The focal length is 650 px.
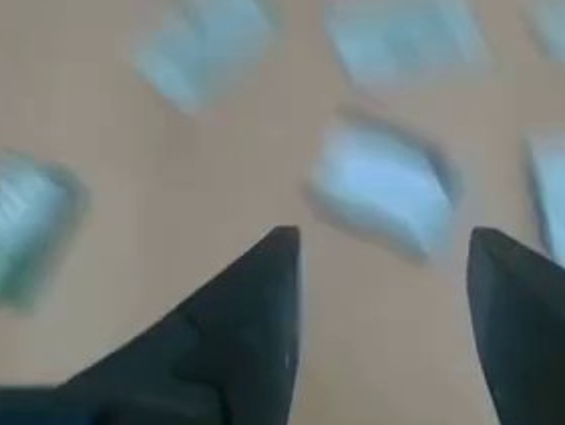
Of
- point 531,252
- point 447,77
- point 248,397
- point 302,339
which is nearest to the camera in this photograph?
point 248,397

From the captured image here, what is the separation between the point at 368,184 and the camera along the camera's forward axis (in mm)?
254

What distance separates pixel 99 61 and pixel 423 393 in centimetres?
18.7

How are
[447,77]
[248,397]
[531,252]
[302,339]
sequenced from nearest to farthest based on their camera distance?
[248,397]
[531,252]
[302,339]
[447,77]

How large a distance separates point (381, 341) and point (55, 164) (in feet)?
0.47

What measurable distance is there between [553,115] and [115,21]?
19.2cm

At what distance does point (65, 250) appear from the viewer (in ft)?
0.83

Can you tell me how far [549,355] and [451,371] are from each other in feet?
0.54

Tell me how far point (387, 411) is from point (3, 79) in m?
0.20

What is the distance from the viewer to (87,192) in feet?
0.85

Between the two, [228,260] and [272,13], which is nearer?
[228,260]

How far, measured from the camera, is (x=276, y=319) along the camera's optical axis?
8.0cm

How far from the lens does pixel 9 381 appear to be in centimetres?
23.9

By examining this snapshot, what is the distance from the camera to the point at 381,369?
234 mm

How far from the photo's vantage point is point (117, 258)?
25.1 cm

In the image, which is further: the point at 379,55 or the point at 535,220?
the point at 379,55

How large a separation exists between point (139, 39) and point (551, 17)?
7.12 inches

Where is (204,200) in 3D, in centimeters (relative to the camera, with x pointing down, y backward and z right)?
(-0.5, -25.7, -3.0)

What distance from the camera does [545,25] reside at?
0.27 meters

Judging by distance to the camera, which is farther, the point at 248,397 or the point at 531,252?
the point at 531,252

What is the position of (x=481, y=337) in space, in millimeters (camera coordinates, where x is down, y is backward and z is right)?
(19, -98, 30)

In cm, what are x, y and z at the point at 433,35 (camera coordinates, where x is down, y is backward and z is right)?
(-7.7, -27.5, 6.6)

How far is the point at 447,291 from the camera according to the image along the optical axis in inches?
9.47
